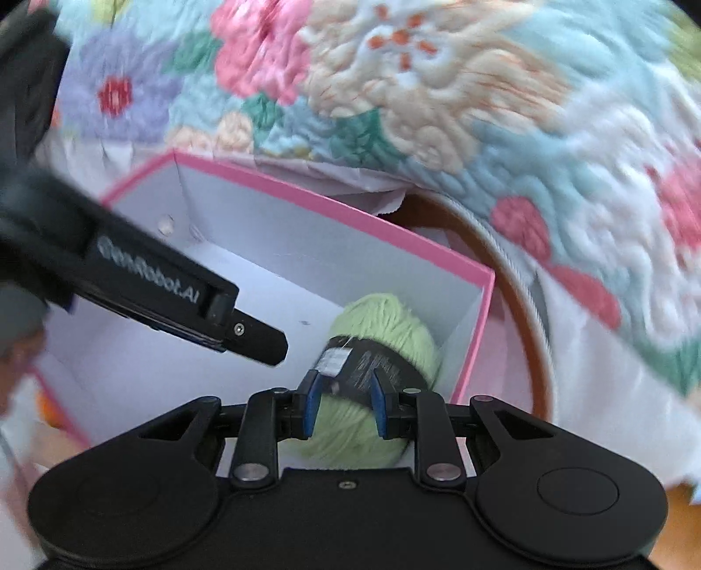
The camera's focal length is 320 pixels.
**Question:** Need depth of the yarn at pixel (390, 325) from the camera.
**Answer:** Approximately 20.2 cm.

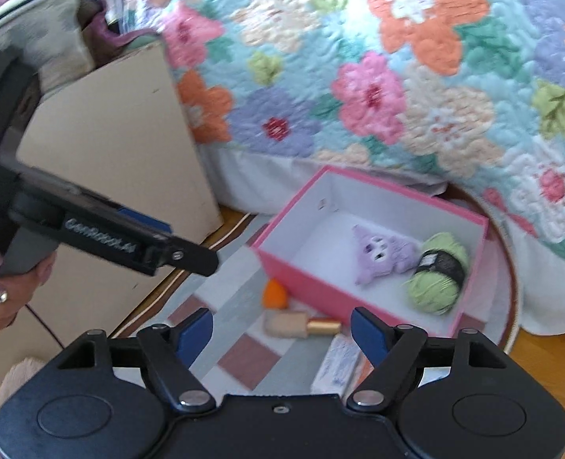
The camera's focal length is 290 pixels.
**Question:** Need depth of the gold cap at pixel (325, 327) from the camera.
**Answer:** Approximately 39.3 cm.

